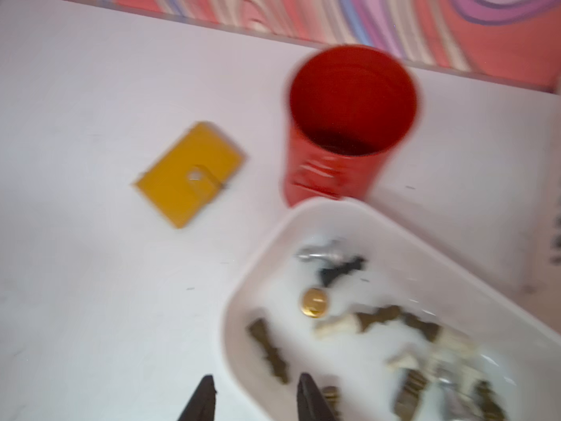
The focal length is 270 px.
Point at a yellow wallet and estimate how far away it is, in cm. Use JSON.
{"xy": [182, 183], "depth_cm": 29.7}
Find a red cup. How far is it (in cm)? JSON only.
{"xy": [354, 102], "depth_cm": 23.0}
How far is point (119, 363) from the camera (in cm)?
25.7
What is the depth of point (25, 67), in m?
0.402
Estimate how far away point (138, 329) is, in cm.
26.6
